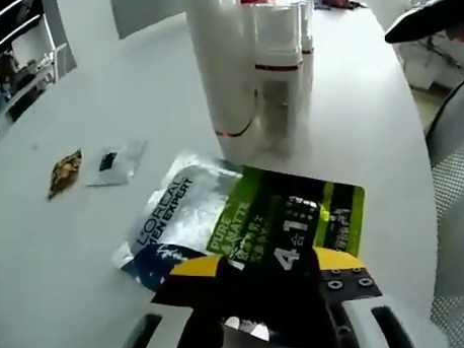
Is the spot at (246, 37) nearer the camera than the spot at (142, 101), or is it the reverse?
spot at (246, 37)
Report the depth value at the spot at (143, 258). I need it in inches. Number only.
5.4
What's the depth of the spot at (251, 201) in this frame (inches)? Number only.
6.0
